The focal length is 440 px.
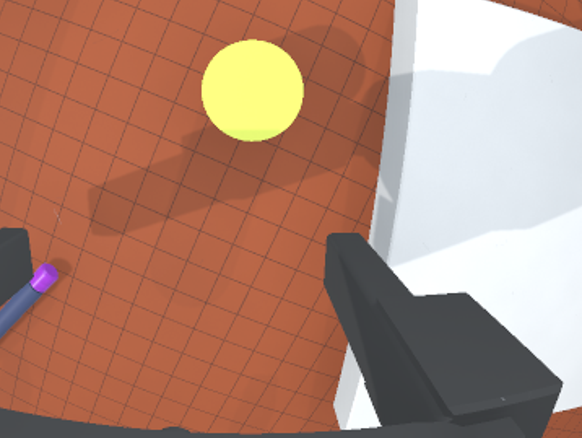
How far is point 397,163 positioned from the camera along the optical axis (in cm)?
15.8

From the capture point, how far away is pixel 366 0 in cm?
15.9

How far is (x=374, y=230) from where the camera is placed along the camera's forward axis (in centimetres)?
17.8

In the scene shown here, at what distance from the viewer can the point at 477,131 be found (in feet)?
0.498

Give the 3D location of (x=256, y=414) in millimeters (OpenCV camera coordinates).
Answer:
(-15, 98, 205)

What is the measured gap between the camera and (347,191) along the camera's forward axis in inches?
7.05

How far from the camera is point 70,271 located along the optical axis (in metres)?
0.174

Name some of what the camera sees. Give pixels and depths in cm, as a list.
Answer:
- cap (252, 90): 13.5 cm
- box (538, 188): 16.2 cm
- pen (2, 321): 16.8 cm

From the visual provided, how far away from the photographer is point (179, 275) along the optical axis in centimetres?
18.1

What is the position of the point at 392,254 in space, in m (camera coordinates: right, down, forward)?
(0.038, 0.013, 0.160)

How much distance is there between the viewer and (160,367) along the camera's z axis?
19.2cm
